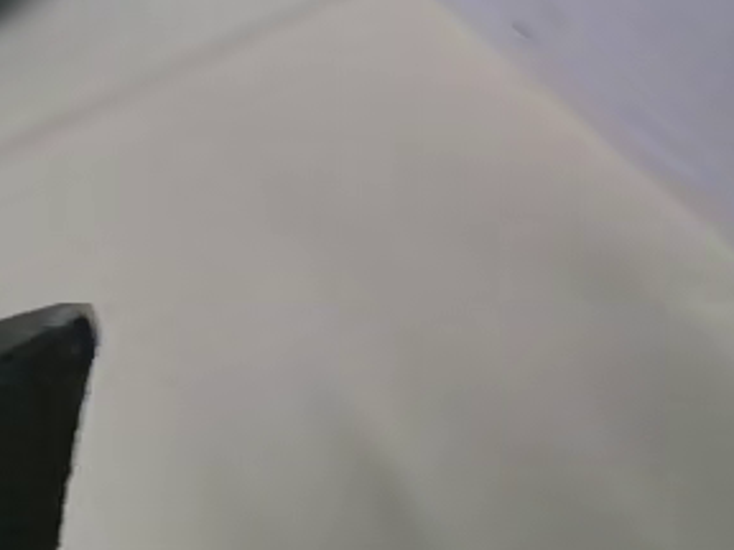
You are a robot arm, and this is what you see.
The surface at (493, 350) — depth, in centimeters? 18.5
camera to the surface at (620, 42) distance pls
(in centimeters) 20.0
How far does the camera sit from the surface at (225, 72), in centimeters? 24.7
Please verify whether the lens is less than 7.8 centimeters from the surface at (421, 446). no
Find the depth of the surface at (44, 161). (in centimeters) 23.2
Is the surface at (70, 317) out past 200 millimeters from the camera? no
